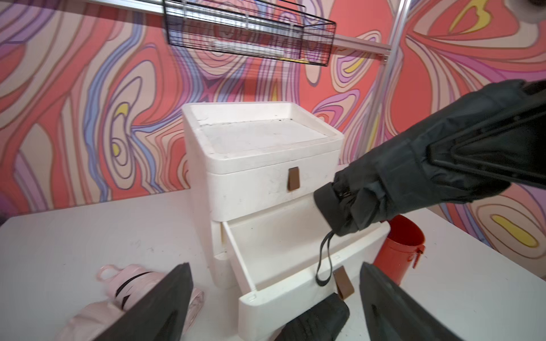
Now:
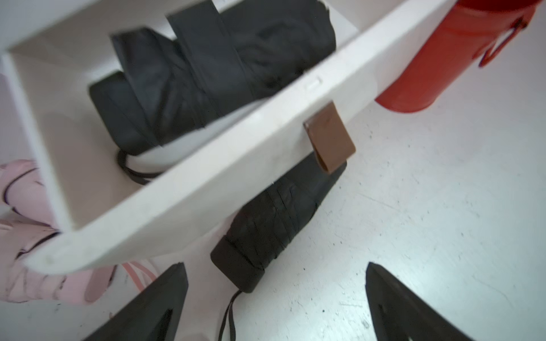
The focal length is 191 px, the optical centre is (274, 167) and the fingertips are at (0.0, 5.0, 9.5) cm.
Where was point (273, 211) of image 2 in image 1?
[304, 337]
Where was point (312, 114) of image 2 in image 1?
[336, 269]
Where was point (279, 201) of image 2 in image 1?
[308, 329]
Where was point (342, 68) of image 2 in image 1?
[347, 253]
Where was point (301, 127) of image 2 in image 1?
[330, 274]
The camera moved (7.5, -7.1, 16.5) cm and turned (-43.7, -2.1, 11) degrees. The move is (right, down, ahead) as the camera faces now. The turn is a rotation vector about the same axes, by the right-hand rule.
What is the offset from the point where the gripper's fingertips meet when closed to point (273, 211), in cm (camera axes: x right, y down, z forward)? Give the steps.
In image 1: (304, 337)
Lens distortion: small, but non-square pixels can throw off triangulation
Estimated depth ≈ 18.3 cm
Right of the camera ≈ -0.1 cm
Down from the camera ≈ 4.0 cm
From the fingertips = (right, down, depth) − fingertips = (-0.1, 4.0, 18.3) − (0.0, 5.0, 9.5) = (-0.1, -1.0, 8.8) cm
Between the fingers? no
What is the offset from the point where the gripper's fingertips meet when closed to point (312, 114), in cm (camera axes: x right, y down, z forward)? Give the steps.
In image 1: (336, 269)
Lens distortion: small
Without the rotation = (336, 269) rotated by (43.7, 2.1, -11) degrees = (343, 101)
Shift in x = 343 − 312 = 31 px
Pixels from centre = 343 − 274 = 69 px
Depth = (focal length × move right − pixels from centre × move ahead) ÷ shift = (191 × 7.5 − 69 × 16.5) ÷ 31 = (1432.5 − 1138.5) ÷ 31 = 294 ÷ 31 = 9.5 cm
Right of the camera ≈ 1.9 cm
Down from the camera ≈ -2.4 cm
From the fingertips = (right, down, depth) − fingertips = (1.9, -2.4, 9.5) − (0.0, 5.0, 9.5) = (1.9, -7.4, 0.0) cm
Between the fingers? no
